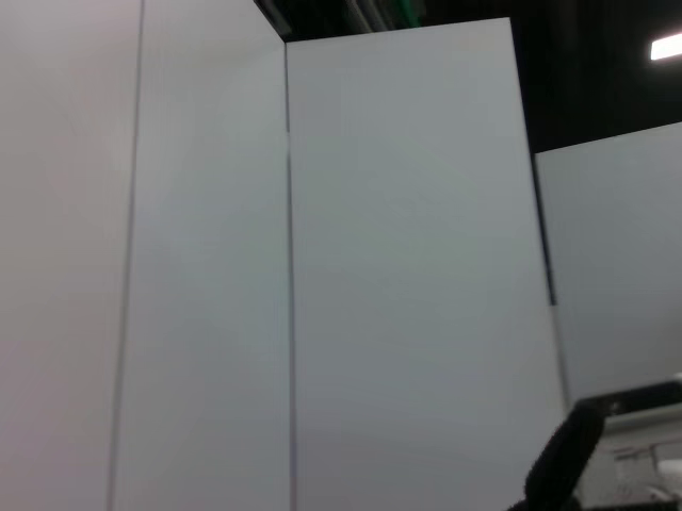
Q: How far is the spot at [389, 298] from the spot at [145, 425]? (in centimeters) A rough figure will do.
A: Roughly 44 cm.
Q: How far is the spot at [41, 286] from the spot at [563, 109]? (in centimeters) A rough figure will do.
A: Roughly 254 cm.
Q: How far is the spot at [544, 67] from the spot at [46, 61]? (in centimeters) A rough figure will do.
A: Roughly 251 cm.
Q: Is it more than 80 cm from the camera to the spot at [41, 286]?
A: No.
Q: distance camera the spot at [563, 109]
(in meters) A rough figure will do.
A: Roughly 2.69 m.
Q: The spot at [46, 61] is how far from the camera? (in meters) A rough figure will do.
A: Roughly 0.56 m.
